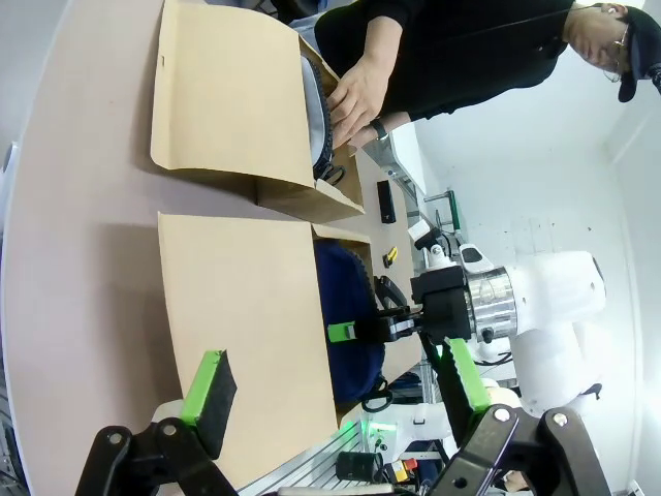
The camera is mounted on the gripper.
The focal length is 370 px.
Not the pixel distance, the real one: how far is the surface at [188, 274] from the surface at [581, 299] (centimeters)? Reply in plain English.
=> I get 41.7 cm.
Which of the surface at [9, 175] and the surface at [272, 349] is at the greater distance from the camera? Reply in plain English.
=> That would be the surface at [272, 349].
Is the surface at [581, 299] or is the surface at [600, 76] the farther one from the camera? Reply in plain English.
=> The surface at [600, 76], I'd say.
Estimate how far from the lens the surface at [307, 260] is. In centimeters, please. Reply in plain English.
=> Roughly 40.4 cm.
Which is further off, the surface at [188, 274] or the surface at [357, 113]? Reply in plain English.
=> The surface at [357, 113] is further away.
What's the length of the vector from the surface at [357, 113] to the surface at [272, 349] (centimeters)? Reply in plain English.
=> That's roughly 42.6 cm.
